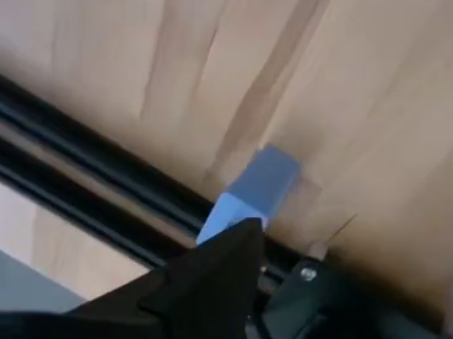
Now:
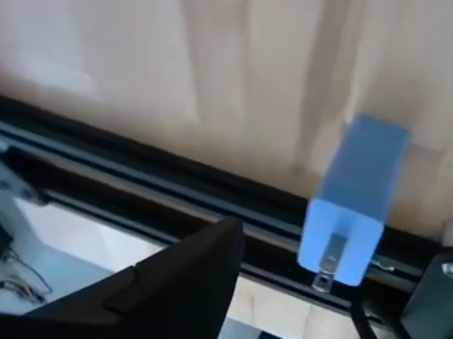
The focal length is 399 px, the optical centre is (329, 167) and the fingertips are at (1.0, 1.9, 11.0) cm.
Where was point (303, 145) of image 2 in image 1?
[220, 158]
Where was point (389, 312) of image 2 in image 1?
[255, 309]
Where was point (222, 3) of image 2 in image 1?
[191, 38]
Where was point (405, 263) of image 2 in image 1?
[276, 265]
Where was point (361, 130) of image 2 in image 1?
[268, 156]
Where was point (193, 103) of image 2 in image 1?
[139, 103]
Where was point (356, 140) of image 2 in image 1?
[263, 163]
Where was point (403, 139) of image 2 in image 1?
[294, 170]
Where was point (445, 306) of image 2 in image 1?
[298, 304]
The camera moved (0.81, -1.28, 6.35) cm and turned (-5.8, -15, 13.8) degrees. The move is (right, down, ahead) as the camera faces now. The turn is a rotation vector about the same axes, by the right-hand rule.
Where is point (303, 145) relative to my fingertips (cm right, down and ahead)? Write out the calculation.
Match in image 1: (220, 158)
Lens distortion: small
Corrected for the turn = (220, 158) rotated by (5.8, 15, -13.8) degrees = (322, 132)
Disparity in x = 322 - 303 = 19 px
Pixels from centre = 322 - 329 = -7 px
Depth = (focal length * move right - pixels from centre * move ahead) / disparity = (399 * 0.81 - (-7) * 6.35) / 19 = (323.19 - (-44.45)) / 19 = 367.64 / 19 = 19.3 cm
Right of the camera = (x - centre x) * depth / focal length = (303 - 329) * 19.3 / 399 = -1.3 cm
Down from the camera = (y - centre y) * depth / focal length = (145 - 167) * 19.3 / 399 = -1.1 cm
Offset = (right, down, depth) - fingertips = (-1.3, -1.1, 19.3) - (1.0, 1.9, 11.0) = (-2.3, -3.0, 8.3) cm
Would the fingertips close on that exact spot? no
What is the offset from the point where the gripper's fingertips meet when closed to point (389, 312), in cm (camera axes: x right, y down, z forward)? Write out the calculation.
Match in image 1: (255, 309)
Lens distortion: small
Corrected for the turn = (255, 309) rotated by (5.8, 15, -13.8) degrees = (390, 265)
Disparity in y = 265 - 312 = -47 px
Pixels from centre = 265 - 167 = 98 px
Depth = (focal length * move down - pixels from centre * move ahead) / disparity = (399 * (-1.28) - 98 * 6.35) / (-47) = (-510.72 - 622.3) / (-47) = -1133.02 / (-47) = 24.1 cm
Right of the camera = (x - centre x) * depth / focal length = (389 - 329) * 24.1 / 399 = 3.6 cm
Down from the camera = (y - centre y) * depth / focal length = (312 - 167) * 24.1 / 399 = 8.8 cm
Offset = (right, down, depth) - fingertips = (3.6, 8.8, 24.1) - (1.0, 1.9, 11.0) = (2.6, 6.9, 13.1) cm
Would the fingertips close on that exact spot? no
